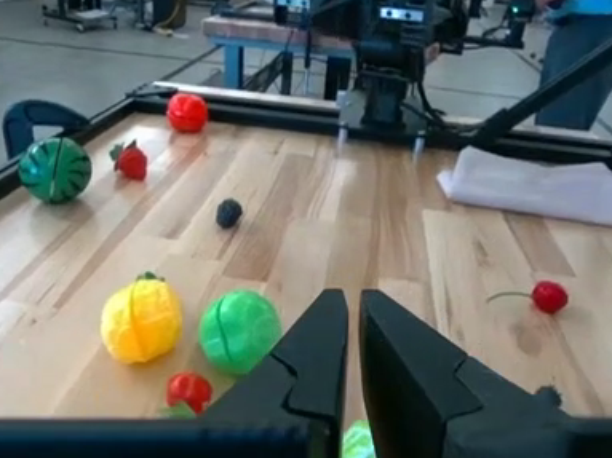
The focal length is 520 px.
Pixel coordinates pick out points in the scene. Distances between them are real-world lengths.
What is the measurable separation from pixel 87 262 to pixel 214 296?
110mm

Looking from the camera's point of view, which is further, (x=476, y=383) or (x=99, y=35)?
(x=99, y=35)

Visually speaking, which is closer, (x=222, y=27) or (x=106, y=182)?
(x=106, y=182)

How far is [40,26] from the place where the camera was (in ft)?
15.787

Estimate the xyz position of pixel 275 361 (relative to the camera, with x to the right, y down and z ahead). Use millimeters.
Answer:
(-4, 19, 72)

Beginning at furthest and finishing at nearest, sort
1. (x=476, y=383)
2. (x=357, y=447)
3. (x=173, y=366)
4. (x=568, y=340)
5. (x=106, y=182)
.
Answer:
(x=106, y=182)
(x=568, y=340)
(x=173, y=366)
(x=357, y=447)
(x=476, y=383)

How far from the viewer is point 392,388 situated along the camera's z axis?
0.078 m

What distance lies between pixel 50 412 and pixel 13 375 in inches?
1.59

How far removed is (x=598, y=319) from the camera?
39.8 centimetres

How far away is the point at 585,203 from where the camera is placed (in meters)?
0.548

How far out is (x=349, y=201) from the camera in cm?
54.5

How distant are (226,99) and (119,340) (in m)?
0.536

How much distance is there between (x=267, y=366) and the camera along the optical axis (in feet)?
0.234

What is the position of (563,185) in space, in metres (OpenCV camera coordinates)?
(0.287, -0.048, 0.571)

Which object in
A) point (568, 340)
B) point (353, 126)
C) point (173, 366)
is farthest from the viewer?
point (353, 126)

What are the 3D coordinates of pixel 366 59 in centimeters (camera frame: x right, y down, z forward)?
(7.6, -21.1, 64.1)

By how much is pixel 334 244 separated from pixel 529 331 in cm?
17.6

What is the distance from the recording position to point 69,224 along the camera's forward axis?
1.507 feet

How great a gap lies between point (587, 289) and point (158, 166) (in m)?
0.448

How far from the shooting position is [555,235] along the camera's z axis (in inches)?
20.40

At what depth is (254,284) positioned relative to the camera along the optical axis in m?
0.403

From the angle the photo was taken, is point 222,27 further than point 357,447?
Yes

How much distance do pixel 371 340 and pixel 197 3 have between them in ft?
15.355
